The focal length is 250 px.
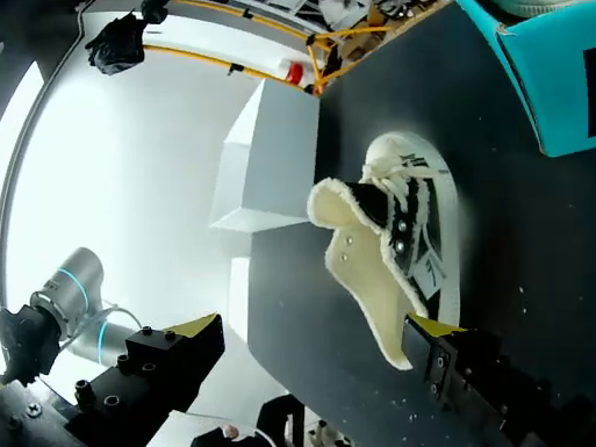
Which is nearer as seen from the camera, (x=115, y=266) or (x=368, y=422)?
(x=368, y=422)

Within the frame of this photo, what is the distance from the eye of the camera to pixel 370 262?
9.53 inches

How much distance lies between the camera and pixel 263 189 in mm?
436

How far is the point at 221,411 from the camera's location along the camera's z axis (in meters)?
1.335

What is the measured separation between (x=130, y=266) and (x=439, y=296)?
1621 millimetres

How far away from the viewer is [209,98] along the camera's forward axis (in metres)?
1.640

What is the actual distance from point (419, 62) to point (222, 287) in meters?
1.593

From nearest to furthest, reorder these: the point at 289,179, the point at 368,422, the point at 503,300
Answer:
1. the point at 503,300
2. the point at 368,422
3. the point at 289,179

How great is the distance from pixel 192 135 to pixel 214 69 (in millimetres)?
675

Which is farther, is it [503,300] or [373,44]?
[373,44]

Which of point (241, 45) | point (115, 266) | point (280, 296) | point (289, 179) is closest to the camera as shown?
point (289, 179)

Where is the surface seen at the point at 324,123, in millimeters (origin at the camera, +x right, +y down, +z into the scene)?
(54, -211, 486)

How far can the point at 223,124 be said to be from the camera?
66.19 inches

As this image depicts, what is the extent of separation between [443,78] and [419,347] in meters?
0.318

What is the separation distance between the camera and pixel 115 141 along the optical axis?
1.278m

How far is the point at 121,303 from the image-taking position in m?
1.196

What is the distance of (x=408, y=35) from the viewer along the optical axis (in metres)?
0.290

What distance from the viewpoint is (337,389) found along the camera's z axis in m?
0.328

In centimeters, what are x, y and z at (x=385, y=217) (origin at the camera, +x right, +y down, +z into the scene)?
(6.8, -0.5, 18.5)

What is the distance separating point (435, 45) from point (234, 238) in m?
1.566

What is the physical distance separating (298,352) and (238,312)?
1.097 m

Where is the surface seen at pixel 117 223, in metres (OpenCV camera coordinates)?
(-1.155, -0.013, 1.260)

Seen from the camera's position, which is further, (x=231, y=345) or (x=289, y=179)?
(x=231, y=345)
